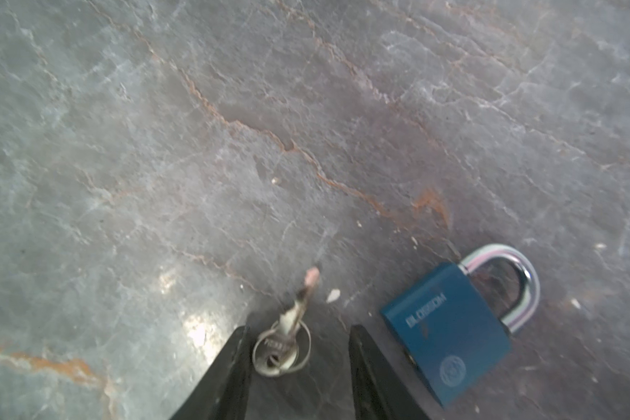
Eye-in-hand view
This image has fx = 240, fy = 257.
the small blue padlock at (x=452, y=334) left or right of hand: right
